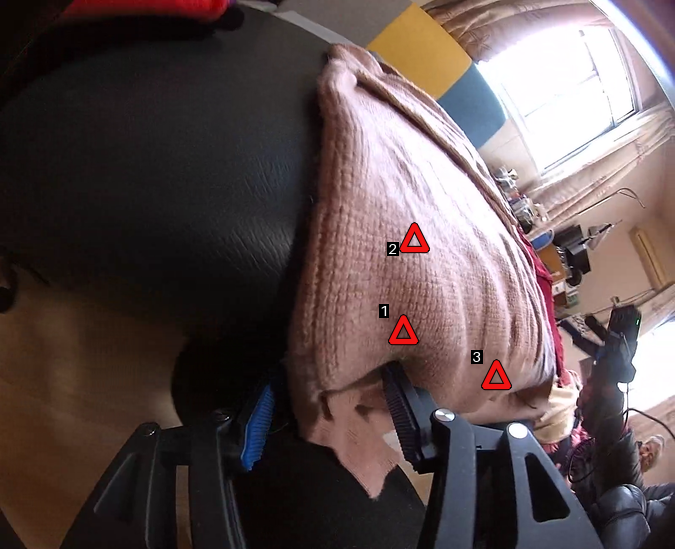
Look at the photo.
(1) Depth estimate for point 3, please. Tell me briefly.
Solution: Point 3 lies at roughly 149 mm from the camera.
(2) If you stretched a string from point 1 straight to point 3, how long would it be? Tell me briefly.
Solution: Taking depth into account, point 1 and point 3 are 114 mm apart.
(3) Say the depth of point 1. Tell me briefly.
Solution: In camera coordinates, point 1 has a depth of 94 mm.
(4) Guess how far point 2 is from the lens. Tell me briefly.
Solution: The z-distance from the camera to point 2 is 98 mm.
